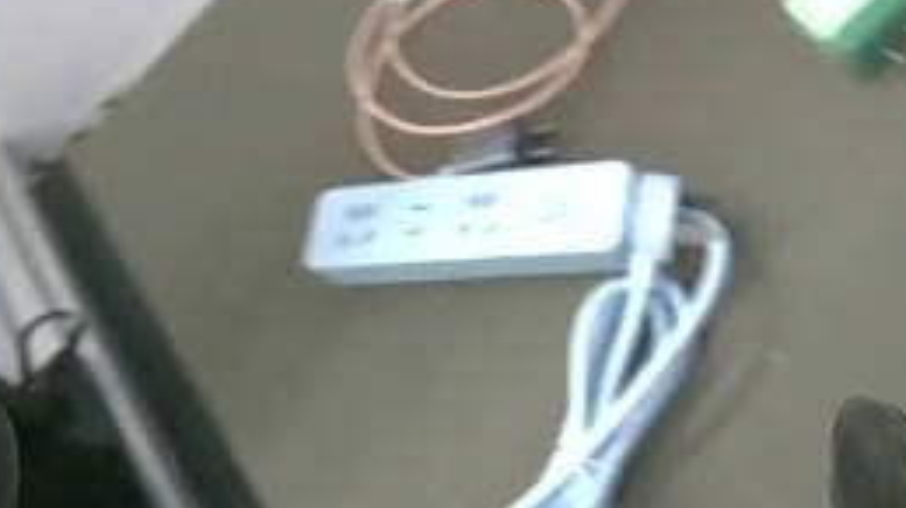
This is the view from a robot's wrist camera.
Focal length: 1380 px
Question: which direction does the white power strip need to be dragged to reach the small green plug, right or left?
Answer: right

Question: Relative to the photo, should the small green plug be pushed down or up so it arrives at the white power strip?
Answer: down

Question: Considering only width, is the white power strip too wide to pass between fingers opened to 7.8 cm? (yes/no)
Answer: no

